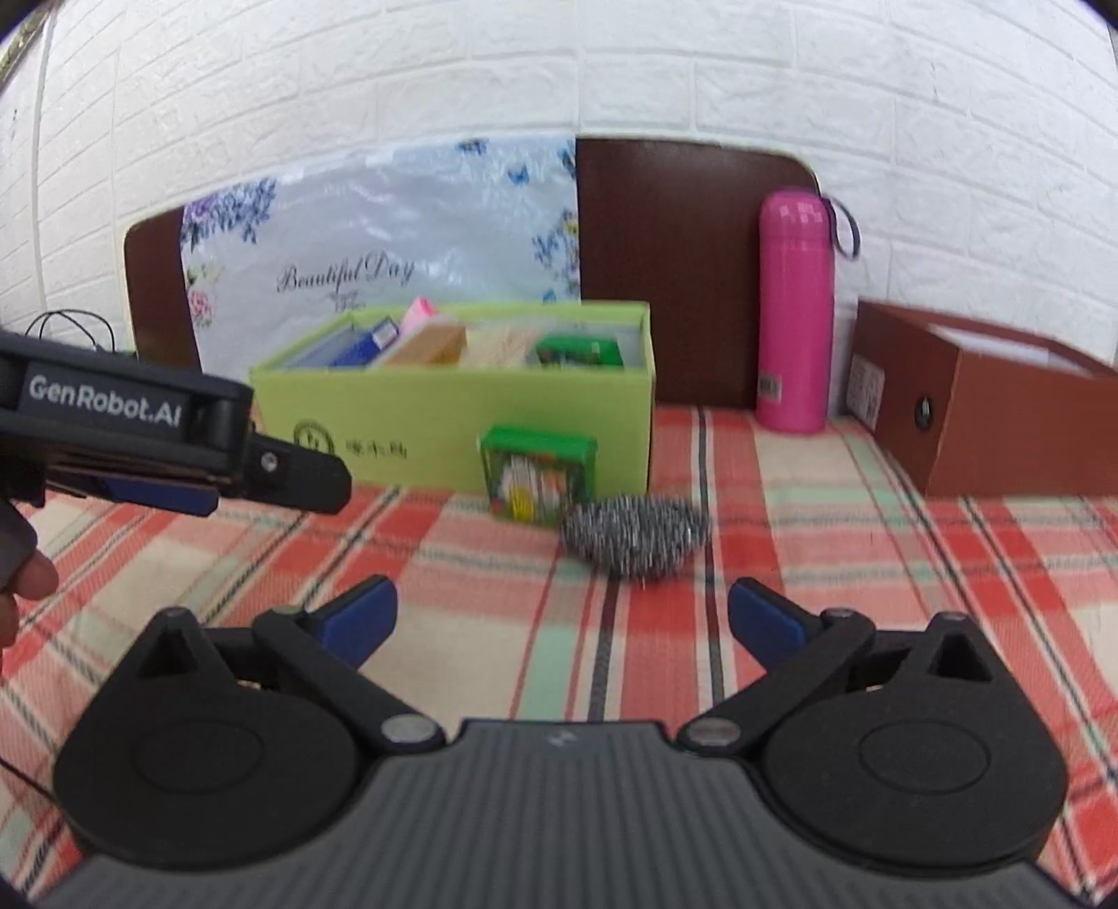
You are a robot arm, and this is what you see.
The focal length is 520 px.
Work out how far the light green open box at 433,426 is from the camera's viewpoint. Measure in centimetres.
About 31.4cm.
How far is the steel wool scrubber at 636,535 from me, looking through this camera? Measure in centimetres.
About 24.8cm.
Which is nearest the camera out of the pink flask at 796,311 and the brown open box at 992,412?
The brown open box.
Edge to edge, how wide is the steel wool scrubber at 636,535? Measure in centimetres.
About 4.3cm.
